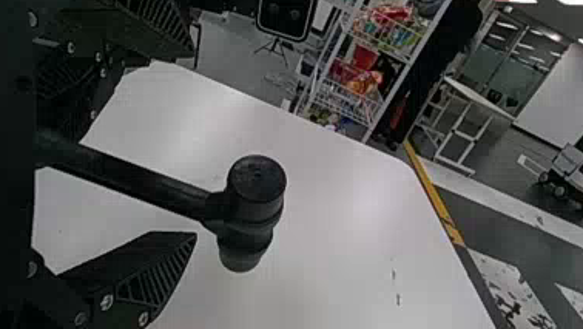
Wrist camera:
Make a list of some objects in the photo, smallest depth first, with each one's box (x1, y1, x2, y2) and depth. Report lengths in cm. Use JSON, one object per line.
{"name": "white folding table", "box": [34, 63, 494, 329], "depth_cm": 44.3}
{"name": "red snack package", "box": [353, 45, 378, 71], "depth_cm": 167.9}
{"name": "black tripod", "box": [254, 37, 288, 68], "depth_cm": 486.4}

